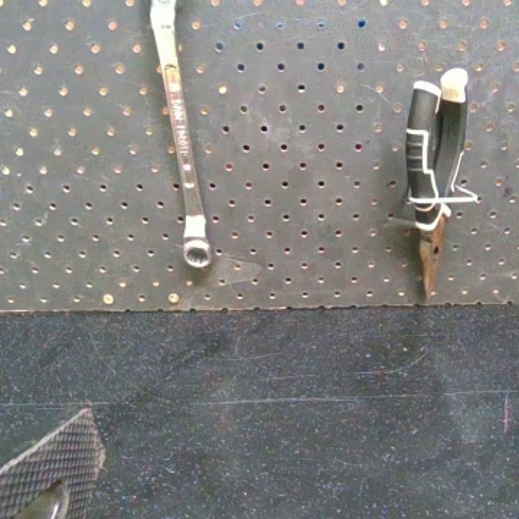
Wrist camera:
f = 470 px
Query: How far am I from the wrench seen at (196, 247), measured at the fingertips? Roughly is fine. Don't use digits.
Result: twenty-six centimetres
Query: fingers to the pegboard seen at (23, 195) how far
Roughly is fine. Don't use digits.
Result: thirty-three centimetres
